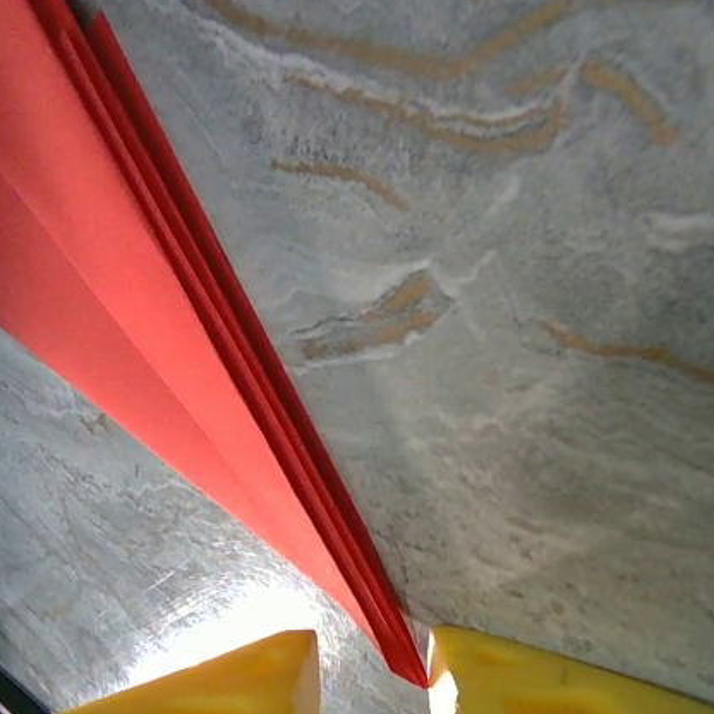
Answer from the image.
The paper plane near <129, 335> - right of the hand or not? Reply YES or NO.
NO.
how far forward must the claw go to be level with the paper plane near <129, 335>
0.033 m.
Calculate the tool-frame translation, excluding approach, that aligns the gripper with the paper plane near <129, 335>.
Left: 0.040 m, up: 0.036 m.
